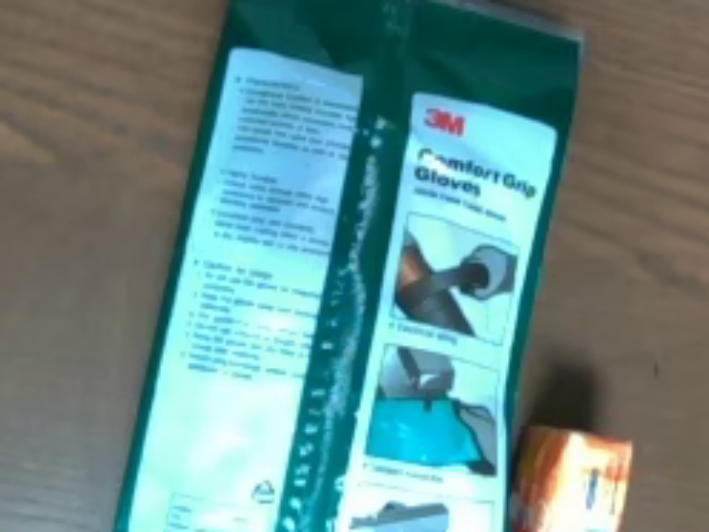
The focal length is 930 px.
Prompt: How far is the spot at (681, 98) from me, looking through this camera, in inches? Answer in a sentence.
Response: From the lens, the spot at (681, 98) is about 15.8 inches away.

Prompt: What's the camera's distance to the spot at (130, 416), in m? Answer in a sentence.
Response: From the viewpoint of this photo, the spot at (130, 416) is 0.359 meters away.

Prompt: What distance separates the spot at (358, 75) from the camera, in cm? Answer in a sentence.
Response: Measured from the camera, the spot at (358, 75) is 33.9 centimeters away.

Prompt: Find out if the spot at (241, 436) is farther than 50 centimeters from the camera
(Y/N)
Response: N

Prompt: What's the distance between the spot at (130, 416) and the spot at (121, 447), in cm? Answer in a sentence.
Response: The direct distance between the spot at (130, 416) and the spot at (121, 447) works out to 1.2 centimeters.

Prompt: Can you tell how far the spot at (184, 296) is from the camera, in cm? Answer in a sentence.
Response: From the lens, the spot at (184, 296) is about 32.5 centimeters away.

